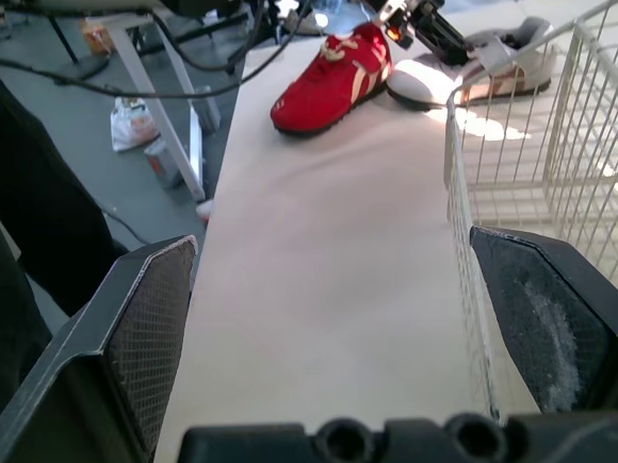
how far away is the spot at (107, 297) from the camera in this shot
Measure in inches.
2.7 in
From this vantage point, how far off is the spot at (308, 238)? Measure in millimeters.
342 mm
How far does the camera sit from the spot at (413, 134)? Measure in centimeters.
41.4 cm
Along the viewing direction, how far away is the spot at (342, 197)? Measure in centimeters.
36.9 cm
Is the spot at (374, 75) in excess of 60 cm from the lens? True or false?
false
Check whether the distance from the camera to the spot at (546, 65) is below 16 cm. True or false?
false
